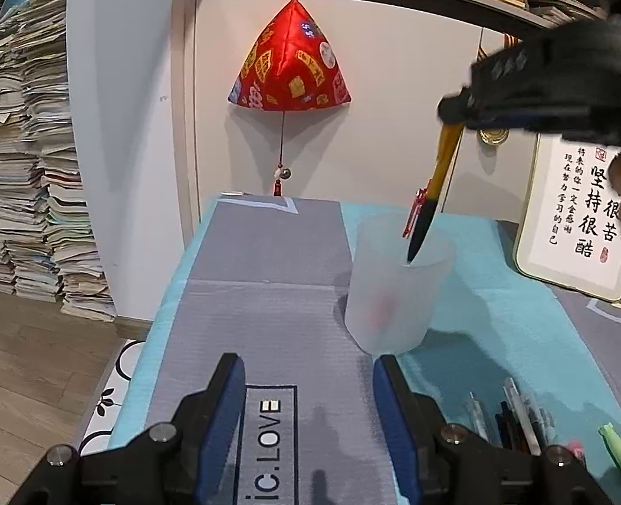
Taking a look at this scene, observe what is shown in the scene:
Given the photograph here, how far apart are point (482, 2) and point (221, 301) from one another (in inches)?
26.74

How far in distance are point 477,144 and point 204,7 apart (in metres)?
0.584

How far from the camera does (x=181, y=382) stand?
0.243 meters

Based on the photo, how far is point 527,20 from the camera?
20.09 inches

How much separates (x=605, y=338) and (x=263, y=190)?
65.1 centimetres

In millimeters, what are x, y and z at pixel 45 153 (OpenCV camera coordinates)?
(-657, -256, 698)

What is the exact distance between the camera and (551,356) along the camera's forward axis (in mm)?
289

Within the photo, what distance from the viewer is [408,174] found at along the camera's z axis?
0.698m

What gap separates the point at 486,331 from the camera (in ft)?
1.040

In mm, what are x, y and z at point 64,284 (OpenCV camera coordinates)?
(-747, 87, 912)

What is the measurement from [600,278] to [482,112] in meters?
0.377

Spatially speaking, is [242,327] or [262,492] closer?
[262,492]

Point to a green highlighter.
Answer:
(620, 453)

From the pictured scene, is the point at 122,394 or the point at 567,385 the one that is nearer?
the point at 567,385

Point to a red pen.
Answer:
(414,208)

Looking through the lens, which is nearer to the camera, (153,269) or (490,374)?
(490,374)

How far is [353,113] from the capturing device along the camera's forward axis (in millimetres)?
635

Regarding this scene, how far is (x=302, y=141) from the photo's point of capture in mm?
671

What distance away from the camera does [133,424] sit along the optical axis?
0.678ft

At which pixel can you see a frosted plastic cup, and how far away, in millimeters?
(397, 294), 247 millimeters

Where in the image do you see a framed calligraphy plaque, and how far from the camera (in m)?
(582, 217), 0.369 m
